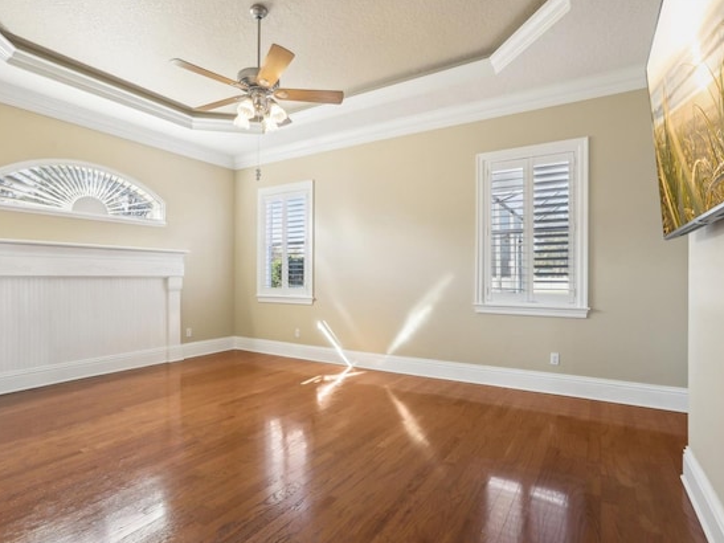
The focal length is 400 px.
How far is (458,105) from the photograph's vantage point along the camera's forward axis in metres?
4.42

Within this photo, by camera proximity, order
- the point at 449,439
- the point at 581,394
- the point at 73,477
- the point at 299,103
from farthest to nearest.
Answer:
the point at 299,103, the point at 581,394, the point at 449,439, the point at 73,477

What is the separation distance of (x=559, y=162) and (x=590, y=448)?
262 centimetres

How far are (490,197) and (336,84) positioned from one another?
2035mm

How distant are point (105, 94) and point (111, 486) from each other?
12.8 ft

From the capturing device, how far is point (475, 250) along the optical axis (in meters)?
4.37

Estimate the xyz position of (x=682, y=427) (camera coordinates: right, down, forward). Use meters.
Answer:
(2.48, 1.21, 3.11)

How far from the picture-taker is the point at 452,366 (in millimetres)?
4497

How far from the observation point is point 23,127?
4066mm

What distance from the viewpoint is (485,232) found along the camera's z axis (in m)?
4.32

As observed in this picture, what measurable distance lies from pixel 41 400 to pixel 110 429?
1281 mm

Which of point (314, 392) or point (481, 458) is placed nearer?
point (481, 458)

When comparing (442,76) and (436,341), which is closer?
(442,76)

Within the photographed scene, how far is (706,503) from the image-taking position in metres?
1.87

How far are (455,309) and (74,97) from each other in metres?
4.73

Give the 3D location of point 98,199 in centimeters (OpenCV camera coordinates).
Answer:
(-320, -87, 474)

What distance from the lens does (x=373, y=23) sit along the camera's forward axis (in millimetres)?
3159

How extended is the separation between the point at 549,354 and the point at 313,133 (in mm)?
3888

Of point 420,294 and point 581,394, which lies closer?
point 581,394

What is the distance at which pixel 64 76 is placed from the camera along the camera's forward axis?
382 cm

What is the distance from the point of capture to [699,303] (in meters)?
2.10

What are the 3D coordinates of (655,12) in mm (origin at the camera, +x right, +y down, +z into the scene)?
(2069, -1822, 2845)

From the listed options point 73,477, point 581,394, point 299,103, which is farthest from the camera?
point 299,103
